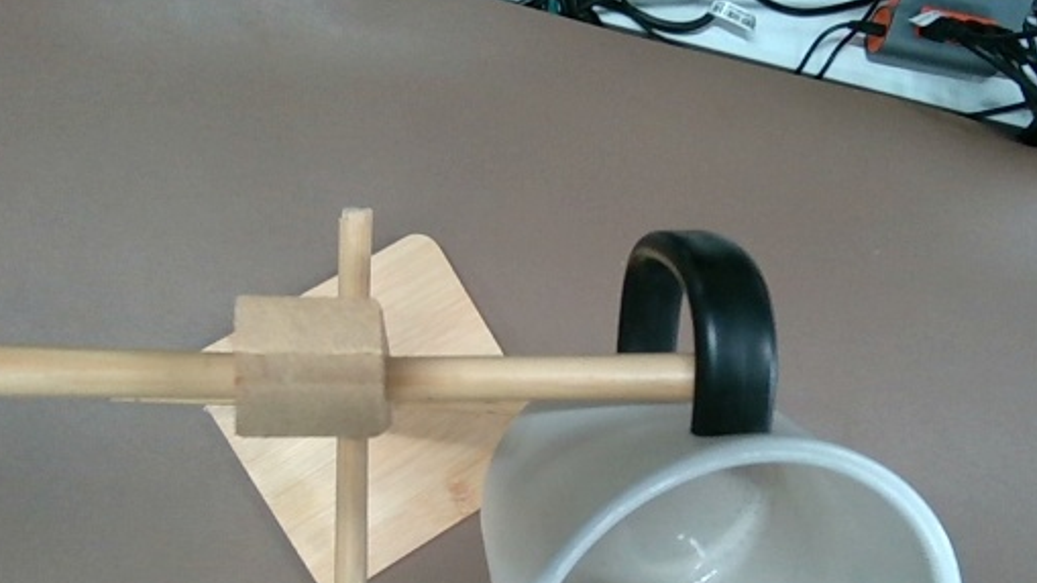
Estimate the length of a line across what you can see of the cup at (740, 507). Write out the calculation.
Physical size ≈ 11.9 cm
Edge pixels: (501, 440), (956, 569)
Size in the image = √((956 - 501)² + (569 - 440)²) = 473 px
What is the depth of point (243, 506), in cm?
45.5
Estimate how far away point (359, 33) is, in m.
0.478
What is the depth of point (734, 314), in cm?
14.9
